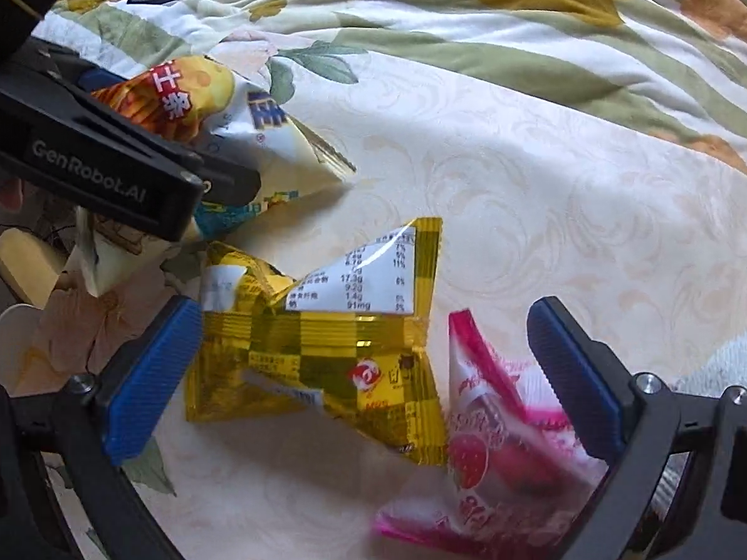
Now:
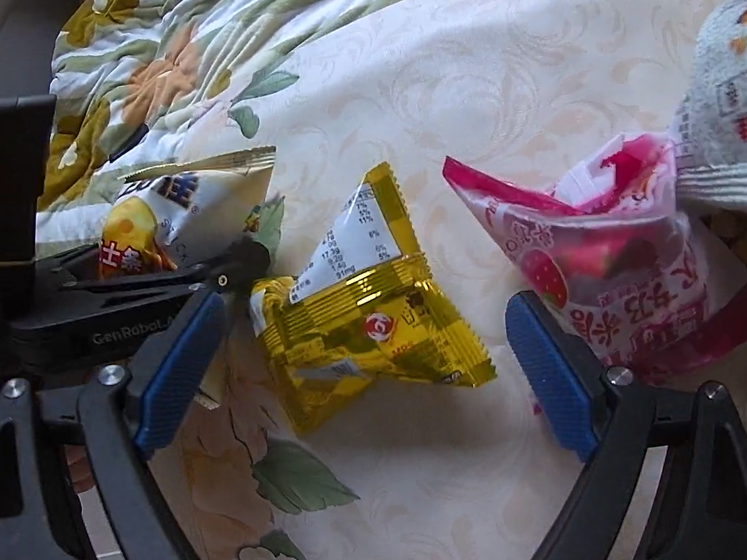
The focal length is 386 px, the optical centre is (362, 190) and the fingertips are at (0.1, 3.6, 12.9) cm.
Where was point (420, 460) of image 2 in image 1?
[270, 495]
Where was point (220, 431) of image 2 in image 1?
[74, 352]
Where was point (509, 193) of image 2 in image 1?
[488, 366]
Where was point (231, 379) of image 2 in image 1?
[110, 313]
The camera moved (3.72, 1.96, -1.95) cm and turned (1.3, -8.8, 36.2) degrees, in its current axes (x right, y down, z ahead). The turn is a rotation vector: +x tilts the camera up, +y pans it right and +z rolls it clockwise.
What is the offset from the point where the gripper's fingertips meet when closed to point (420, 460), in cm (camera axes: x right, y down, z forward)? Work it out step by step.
Match in image 1: (270, 495)
Lens distortion: too large to triangulate
Depth by eye ≈ 14.8 cm
Right of the camera ≈ 2.7 cm
Down from the camera ≈ 12.8 cm
Offset = (right, down, depth) − fingertips = (2.7, 12.8, 14.8) − (0.1, 3.6, 12.9) = (2.6, 9.2, 1.9) cm
Would the fingertips close on that exact spot? no
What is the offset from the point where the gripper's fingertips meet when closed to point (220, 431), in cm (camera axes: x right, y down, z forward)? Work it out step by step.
Match in image 1: (74, 352)
Lens distortion: large, but it has little effect on this depth
Corrected for the turn = (74, 352) rotated by (-1.3, 8.8, -36.2) degrees = (290, 464)
Disparity in x = 290 − 220 = 70 px
Pixels from centre = 290 − 362 = -72 px
Depth = (focal length × move right − pixels from centre × move ahead) / disparity = (386 × 3.72 − (-72) × (-1.95)) / 70 = (1435.92 − 140.4) / 70 = 1295.52 / 70 = 18.5 cm
Right of the camera ≈ -8.5 cm
Down from the camera ≈ 14.4 cm
Offset = (right, down, depth) − fingertips = (-8.5, 14.4, 18.5) − (0.1, 3.6, 12.9) = (-8.6, 10.8, 5.6) cm
Would the fingertips close on that exact spot? no
